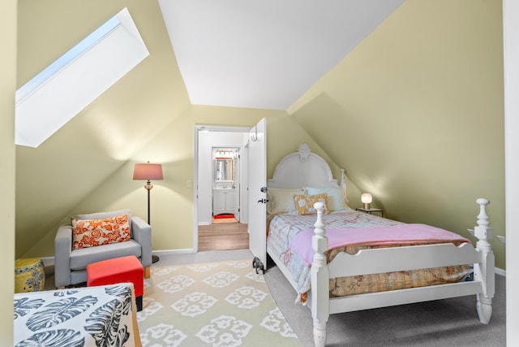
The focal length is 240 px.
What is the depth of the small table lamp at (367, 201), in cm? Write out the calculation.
Opposite edges: (366, 192), (366, 209)
Real size ≈ 28.2 cm
Size in pixels = 209 - 192 = 17 px
Distance = focal length × real size / size in pixels = 240 × 28.2 / 17 = 398.1 cm
